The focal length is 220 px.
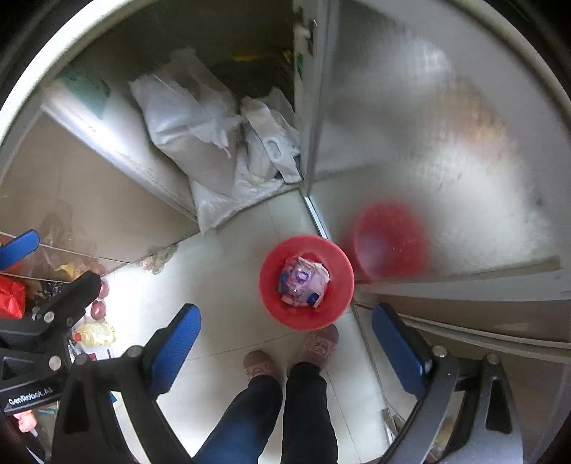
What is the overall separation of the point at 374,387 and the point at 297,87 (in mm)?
973

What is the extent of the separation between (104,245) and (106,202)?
25.3 cm

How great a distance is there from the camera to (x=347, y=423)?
65.1 cm

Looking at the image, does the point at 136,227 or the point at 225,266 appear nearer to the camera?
the point at 136,227

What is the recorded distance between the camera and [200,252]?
0.773m

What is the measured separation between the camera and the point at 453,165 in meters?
0.118

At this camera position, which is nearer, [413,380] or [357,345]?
[413,380]

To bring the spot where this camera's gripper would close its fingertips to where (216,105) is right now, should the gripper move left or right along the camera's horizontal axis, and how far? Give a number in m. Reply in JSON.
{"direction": "left", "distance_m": 0.139}

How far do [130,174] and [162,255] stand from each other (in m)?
0.498

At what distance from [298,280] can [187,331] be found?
1.963 ft

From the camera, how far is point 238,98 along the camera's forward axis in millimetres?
431

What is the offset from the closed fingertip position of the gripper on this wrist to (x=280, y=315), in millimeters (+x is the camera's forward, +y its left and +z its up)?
(375, 14, -132)

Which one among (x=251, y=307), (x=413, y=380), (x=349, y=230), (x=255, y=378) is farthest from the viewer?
(x=251, y=307)

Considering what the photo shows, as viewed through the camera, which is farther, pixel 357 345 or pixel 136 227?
pixel 357 345

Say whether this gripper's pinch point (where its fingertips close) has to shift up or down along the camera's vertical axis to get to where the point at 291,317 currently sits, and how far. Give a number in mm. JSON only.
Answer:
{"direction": "down", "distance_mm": 151}

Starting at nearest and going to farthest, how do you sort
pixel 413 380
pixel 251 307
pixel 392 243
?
pixel 413 380 → pixel 392 243 → pixel 251 307

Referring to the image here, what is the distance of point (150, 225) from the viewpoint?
0.548 metres

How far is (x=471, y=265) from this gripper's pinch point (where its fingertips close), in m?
0.156

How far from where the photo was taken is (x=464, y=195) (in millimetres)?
118

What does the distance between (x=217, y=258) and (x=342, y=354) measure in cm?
57.1

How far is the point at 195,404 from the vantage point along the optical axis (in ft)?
2.245

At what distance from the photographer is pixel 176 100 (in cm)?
30.5

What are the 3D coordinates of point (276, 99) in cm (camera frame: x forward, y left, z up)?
(42.0, 2.1, 33.7)

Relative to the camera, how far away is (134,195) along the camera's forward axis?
0.384 meters

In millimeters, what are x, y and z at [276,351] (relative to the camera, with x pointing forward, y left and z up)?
(716, 34, -377)

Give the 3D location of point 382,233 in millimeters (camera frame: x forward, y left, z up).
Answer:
(298, -141, 18)

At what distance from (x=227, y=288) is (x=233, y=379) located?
0.362 metres
